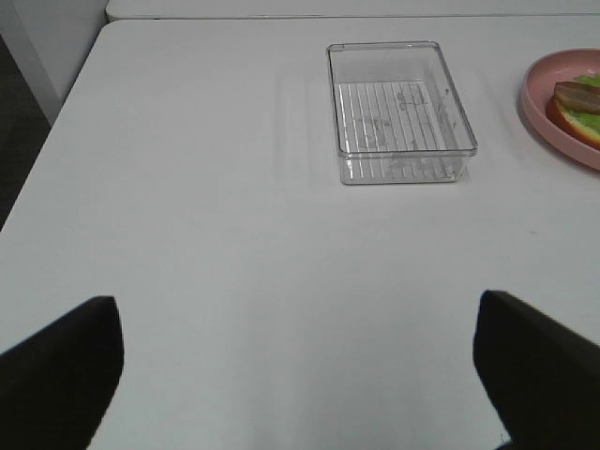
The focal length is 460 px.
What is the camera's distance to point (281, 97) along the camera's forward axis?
567 millimetres

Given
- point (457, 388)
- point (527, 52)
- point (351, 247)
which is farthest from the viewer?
point (527, 52)

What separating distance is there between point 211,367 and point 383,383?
0.425 feet

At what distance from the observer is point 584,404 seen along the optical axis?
81 mm

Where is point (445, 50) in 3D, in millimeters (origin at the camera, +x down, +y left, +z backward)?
(-208, -199, -629)

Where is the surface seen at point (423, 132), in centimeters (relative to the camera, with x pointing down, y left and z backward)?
(-8.1, -14.2, -52.5)

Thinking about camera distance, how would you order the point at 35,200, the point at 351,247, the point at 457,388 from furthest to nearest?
1. the point at 35,200
2. the point at 351,247
3. the point at 457,388

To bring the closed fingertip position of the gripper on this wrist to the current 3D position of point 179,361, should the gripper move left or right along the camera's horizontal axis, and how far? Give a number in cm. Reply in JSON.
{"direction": "left", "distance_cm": 9.1}

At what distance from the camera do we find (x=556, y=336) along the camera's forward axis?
0.093 m

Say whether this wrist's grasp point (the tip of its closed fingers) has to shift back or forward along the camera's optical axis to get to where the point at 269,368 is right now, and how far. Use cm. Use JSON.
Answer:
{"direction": "forward", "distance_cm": 23.1}

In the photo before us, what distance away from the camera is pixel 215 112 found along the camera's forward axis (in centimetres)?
54.8

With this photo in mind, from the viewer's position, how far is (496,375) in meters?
0.111

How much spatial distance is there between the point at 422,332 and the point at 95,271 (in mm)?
282

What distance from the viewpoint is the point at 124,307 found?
0.386m

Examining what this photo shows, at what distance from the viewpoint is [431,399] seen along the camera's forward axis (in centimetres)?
33.7

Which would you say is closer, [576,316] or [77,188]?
[576,316]

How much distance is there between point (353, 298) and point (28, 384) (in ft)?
1.069

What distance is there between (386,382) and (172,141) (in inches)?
13.24

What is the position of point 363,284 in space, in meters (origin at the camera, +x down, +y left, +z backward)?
(0.069, -0.056, -0.399)

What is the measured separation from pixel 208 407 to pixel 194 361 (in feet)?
0.120

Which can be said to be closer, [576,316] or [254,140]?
[576,316]

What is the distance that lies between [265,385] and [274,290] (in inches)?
3.15

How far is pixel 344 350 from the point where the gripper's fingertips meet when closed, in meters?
0.256

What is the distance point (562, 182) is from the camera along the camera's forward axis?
476 millimetres

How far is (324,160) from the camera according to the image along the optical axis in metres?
0.498

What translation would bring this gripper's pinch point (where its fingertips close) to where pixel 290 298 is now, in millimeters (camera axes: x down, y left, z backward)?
(48, 7, -269)
